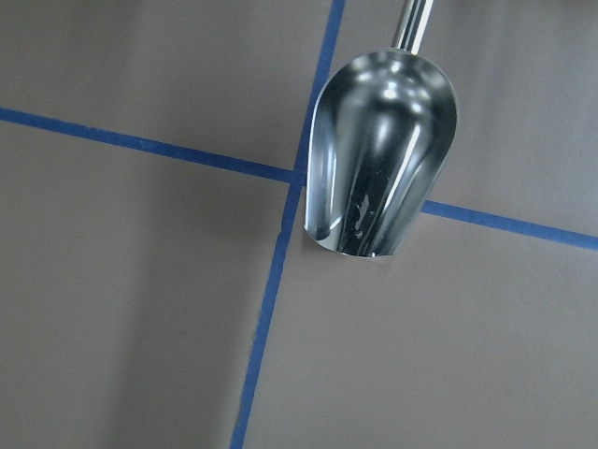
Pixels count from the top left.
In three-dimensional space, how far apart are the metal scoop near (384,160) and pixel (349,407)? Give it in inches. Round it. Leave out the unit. 8
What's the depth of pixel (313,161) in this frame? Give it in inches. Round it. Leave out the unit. 12
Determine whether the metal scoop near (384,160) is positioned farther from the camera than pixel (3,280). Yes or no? No.
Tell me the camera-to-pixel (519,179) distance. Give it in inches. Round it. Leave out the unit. 13
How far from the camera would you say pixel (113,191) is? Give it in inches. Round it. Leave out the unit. 13
